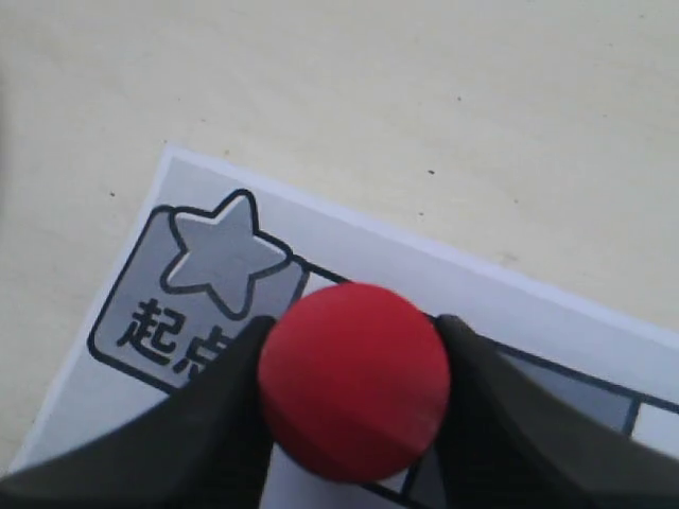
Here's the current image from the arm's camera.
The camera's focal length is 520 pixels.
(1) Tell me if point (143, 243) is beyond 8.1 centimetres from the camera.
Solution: yes
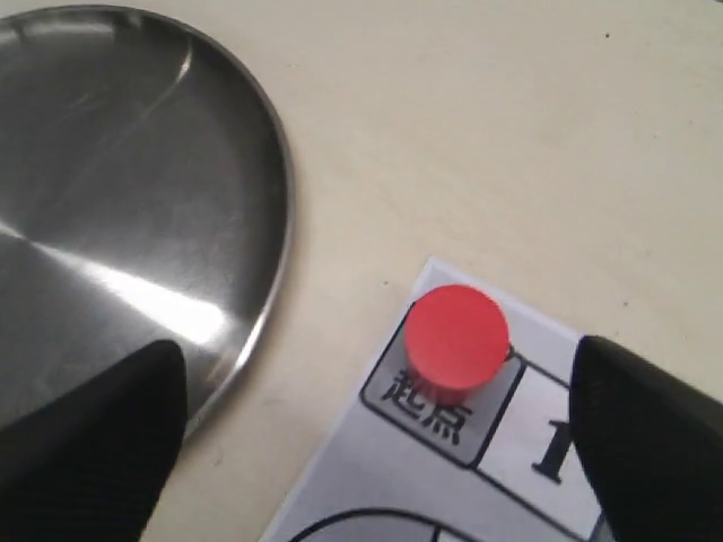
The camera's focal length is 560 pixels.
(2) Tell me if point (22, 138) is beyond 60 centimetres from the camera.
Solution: no
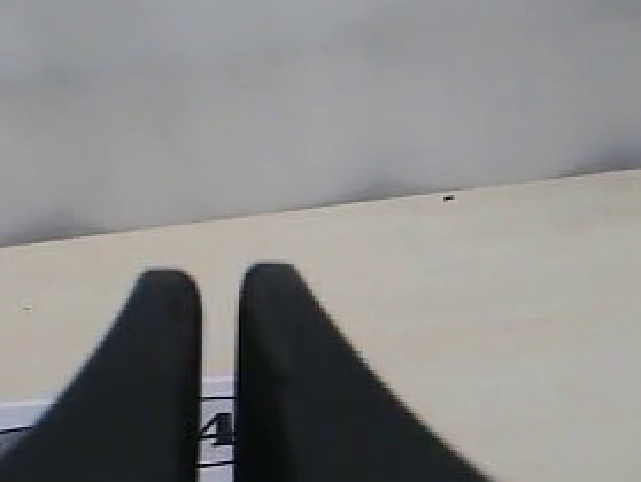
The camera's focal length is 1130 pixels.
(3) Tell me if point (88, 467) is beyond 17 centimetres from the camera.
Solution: no
